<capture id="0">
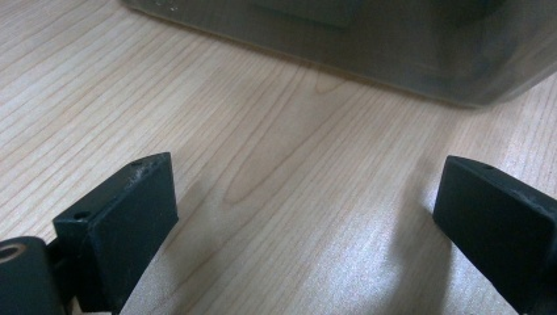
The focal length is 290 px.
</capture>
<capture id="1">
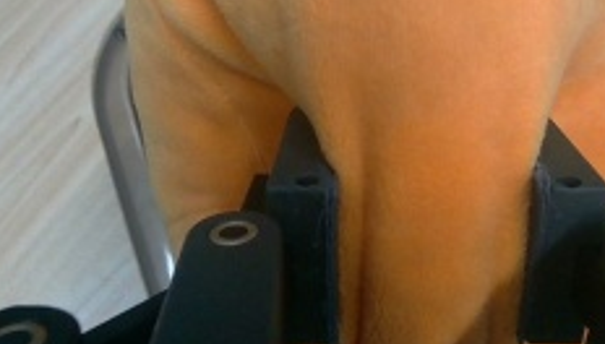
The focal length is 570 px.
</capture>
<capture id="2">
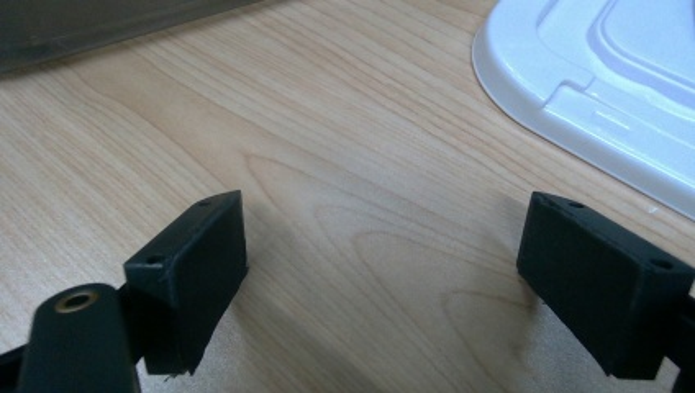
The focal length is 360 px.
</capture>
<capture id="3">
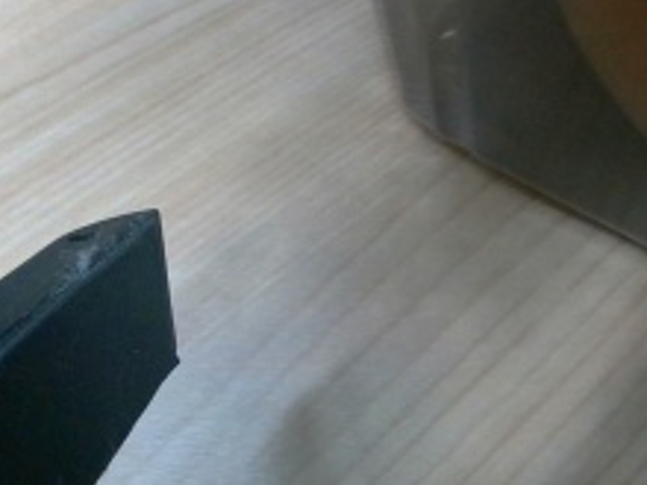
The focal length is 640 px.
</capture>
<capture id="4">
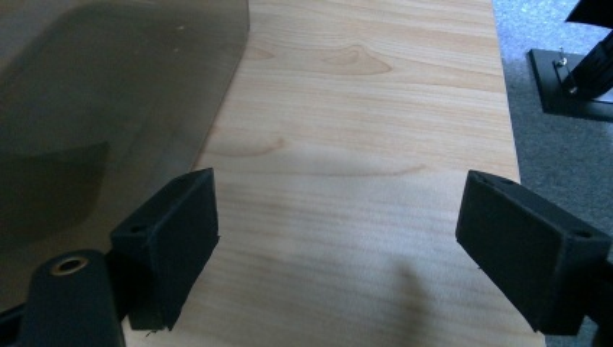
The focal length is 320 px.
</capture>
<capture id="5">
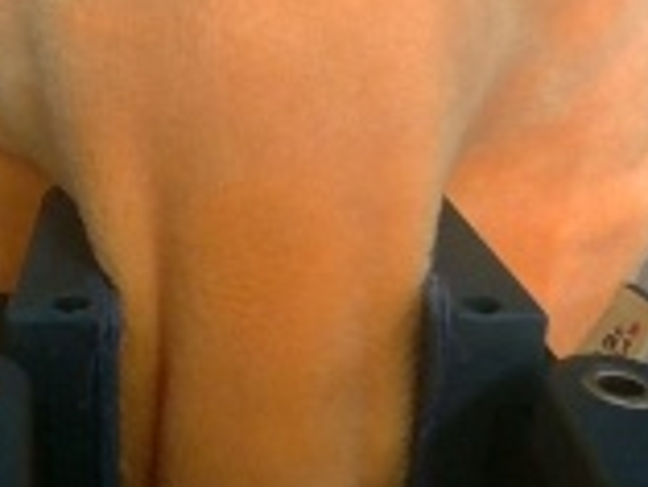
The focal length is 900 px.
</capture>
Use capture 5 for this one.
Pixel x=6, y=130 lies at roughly 8.9 cm from the camera.
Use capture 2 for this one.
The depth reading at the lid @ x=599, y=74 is 12.8 cm.
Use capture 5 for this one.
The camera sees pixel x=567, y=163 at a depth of 12.0 cm.
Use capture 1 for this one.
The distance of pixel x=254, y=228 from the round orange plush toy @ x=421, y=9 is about 3.7 cm.
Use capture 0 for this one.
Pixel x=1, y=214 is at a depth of 9.7 cm.
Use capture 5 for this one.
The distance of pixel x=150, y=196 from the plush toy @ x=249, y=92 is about 1.3 cm.
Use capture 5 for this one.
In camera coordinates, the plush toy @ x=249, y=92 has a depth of 8.0 cm.
